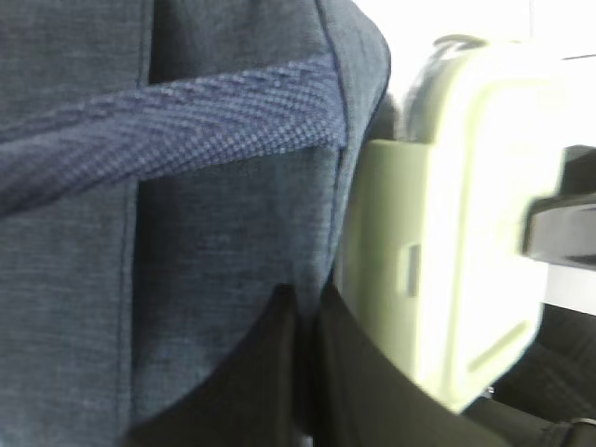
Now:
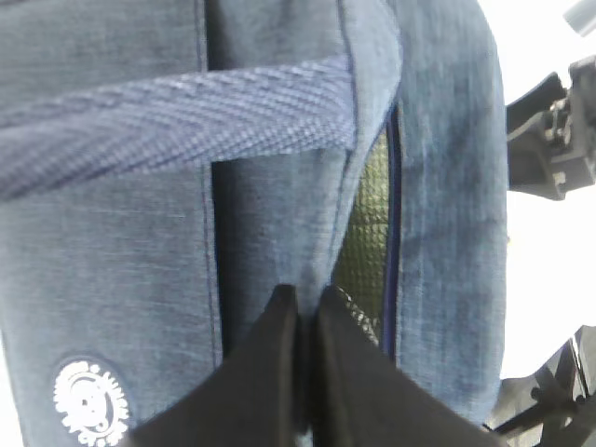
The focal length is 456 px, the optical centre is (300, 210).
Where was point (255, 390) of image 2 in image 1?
on the gripper
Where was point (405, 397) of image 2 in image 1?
on the gripper
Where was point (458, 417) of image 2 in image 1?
on the gripper
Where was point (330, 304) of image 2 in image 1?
on the gripper
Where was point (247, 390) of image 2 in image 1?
on the gripper
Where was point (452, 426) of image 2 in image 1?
on the gripper
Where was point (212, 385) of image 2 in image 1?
on the gripper
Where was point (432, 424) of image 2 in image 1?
on the gripper
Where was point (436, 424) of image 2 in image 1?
on the gripper
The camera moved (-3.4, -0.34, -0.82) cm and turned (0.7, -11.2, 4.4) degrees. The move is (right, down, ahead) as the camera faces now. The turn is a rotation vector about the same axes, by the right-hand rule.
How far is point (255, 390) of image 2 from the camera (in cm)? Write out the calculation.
Match in image 1: it moves with the camera, so can't triangulate
Depth: about 7.0 cm
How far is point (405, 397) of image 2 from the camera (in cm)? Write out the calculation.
Match in image 1: it moves with the camera, so can't triangulate
Depth: about 7.0 cm
